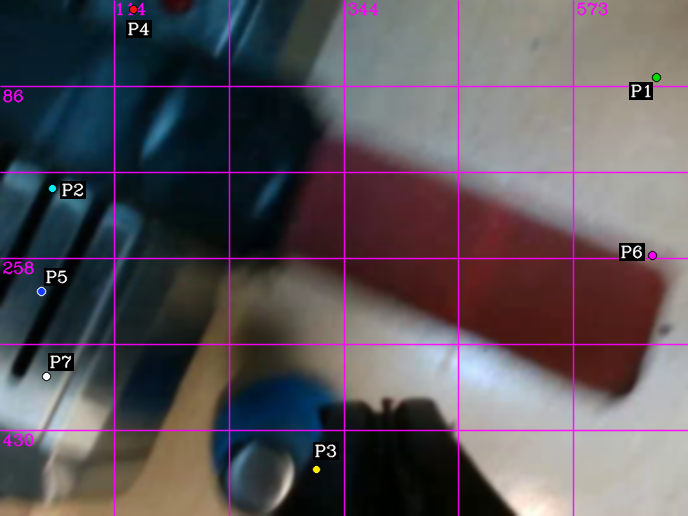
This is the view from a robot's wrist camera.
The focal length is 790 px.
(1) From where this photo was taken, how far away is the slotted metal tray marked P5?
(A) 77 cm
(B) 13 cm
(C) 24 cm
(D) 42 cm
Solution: C
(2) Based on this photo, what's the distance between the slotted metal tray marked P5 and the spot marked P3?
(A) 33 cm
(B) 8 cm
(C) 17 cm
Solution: C
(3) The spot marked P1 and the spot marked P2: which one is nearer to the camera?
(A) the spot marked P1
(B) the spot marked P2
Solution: B
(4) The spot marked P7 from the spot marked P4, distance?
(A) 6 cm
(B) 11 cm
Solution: B
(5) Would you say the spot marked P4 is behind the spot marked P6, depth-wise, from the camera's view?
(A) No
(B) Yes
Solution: A
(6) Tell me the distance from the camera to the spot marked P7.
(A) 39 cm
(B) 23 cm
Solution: B
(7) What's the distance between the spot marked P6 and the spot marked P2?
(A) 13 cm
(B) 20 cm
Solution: B
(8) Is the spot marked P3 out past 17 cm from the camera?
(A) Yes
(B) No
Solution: B
